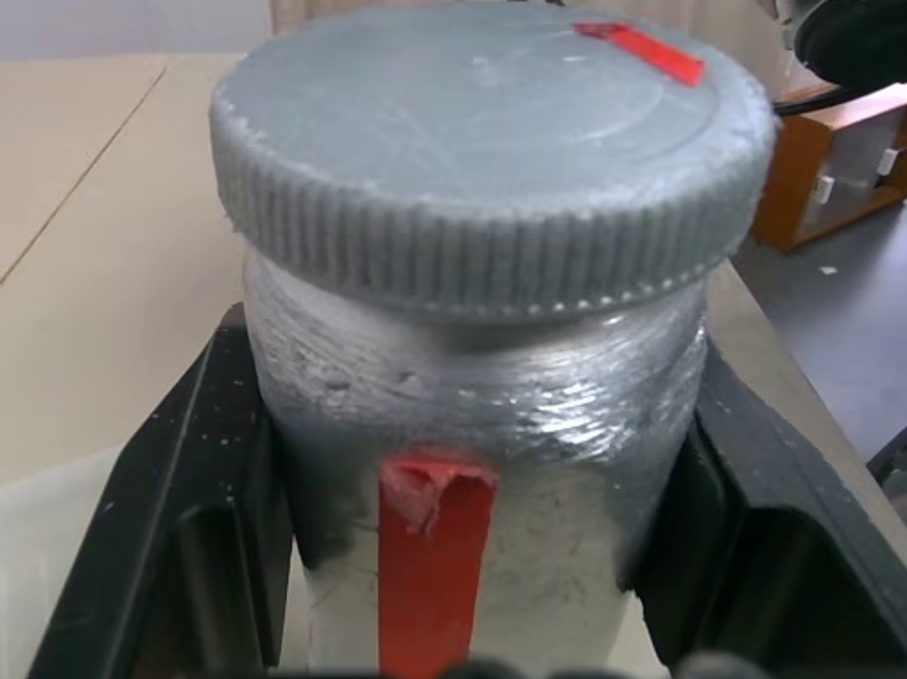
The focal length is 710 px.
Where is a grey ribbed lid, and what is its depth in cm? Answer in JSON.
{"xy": [375, 126], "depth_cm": 5.8}
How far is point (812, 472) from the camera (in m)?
0.063
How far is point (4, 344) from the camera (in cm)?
32.2
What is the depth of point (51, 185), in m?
0.453
